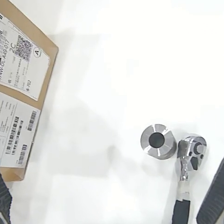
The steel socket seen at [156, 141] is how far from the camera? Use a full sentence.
The camera depth at the steel socket seen at [156, 141] is 251 millimetres.
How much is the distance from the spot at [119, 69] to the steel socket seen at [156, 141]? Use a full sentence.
The spot at [119, 69] and the steel socket seen at [156, 141] are 141 millimetres apart.
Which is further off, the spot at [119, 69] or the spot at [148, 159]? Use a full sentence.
Of the spot at [119, 69] and the spot at [148, 159], the one with the larger depth is the spot at [119, 69].
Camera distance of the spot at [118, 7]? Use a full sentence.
The spot at [118, 7] lies at roughly 374 millimetres from the camera.
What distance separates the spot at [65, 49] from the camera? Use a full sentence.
The distance from the camera to the spot at [65, 49] is 394 millimetres.
